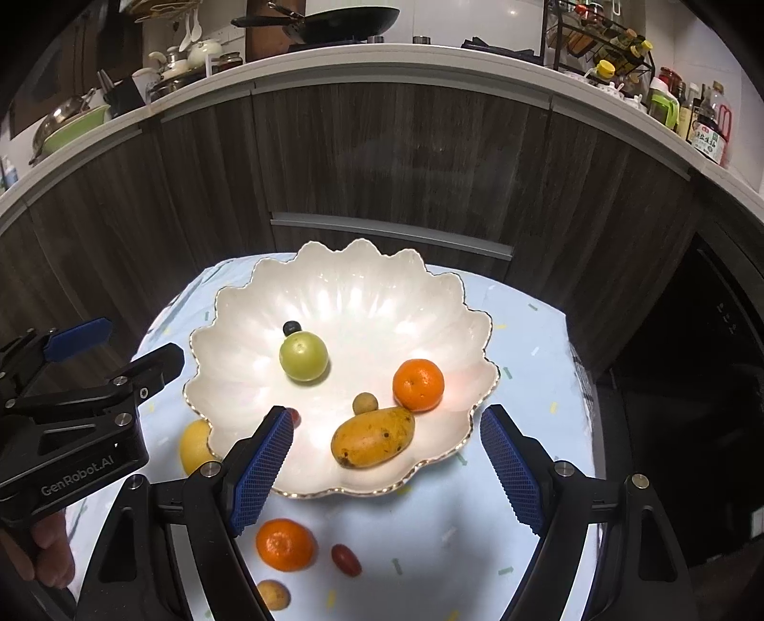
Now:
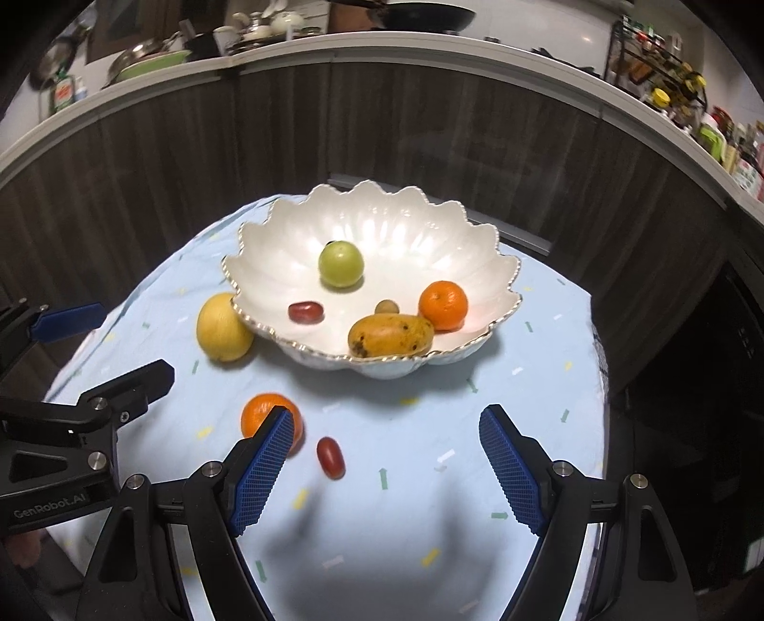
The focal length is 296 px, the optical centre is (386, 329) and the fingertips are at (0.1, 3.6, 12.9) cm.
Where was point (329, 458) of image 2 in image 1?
[344, 561]
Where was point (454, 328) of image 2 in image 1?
[433, 407]
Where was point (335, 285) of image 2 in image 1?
[303, 380]
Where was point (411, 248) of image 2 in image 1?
[371, 312]
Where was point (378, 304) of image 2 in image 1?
[354, 400]
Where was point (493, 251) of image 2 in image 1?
[460, 306]
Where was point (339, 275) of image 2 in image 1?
[304, 371]
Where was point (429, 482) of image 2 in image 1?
[437, 558]
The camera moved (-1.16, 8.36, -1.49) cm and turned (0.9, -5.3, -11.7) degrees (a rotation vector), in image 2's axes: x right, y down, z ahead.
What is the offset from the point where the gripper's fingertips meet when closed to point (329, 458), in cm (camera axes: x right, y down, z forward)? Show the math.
In image 1: (344, 561)
Lens distortion: too large to triangulate
Estimated depth ≈ 18.5 cm
Right of the camera ≈ -3.9 cm
Down from the camera ≈ 8.7 cm
Offset = (right, down, depth) − fingertips = (-3.9, 8.7, 18.5) − (0.1, 3.6, 12.9) = (-4.0, 5.1, 5.6) cm
Would the fingertips close on that exact spot? no
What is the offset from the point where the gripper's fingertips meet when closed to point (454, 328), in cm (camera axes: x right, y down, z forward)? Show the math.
In image 1: (433, 407)
Lens distortion: small
Corrected for the turn = (433, 407) rotated by (-0.9, 5.3, 11.7) degrees = (444, 424)
Disparity in y = 424 − 328 = 96 px
Pixels from centre = 424 − 329 = 95 px
Depth = (focal length × move down − pixels from centre × move ahead) ÷ disparity = (296 × 8.36 − 95 × (-1.49)) ÷ 96 = (2474.56 − (-141.55)) ÷ 96 = 2616.11 ÷ 96 = 27.3 cm
Right of the camera = (x − centre x) × depth ÷ focal length = (454 − 386) × 27.3 ÷ 296 = 6.3 cm
Down from the camera = (y − centre y) × depth ÷ focal length = (328 − 329) × 27.3 ÷ 296 = -0.1 cm
Offset = (right, down, depth) − fingertips = (6.3, -0.1, 27.3) − (0.1, 3.6, 12.9) = (6.2, -3.7, 14.4) cm
Would the fingertips close on that exact spot? no
